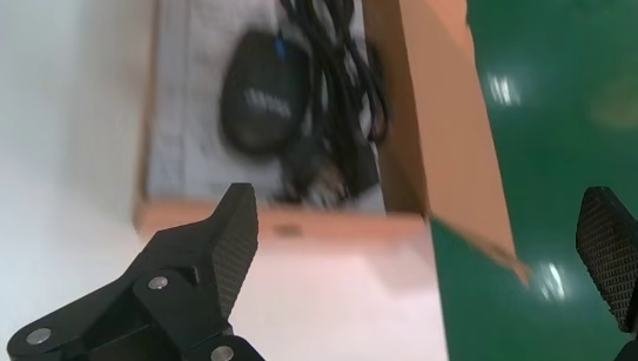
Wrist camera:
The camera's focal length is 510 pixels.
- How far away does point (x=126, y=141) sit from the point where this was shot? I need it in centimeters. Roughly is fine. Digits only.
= 33
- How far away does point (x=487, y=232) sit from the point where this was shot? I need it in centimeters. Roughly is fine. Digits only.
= 38
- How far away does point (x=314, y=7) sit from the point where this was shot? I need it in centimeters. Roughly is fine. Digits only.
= 40
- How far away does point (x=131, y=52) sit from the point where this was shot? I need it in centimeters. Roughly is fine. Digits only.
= 35
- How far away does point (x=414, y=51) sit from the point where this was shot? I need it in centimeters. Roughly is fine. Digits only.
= 39
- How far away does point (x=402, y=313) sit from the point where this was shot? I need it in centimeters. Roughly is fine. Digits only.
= 35
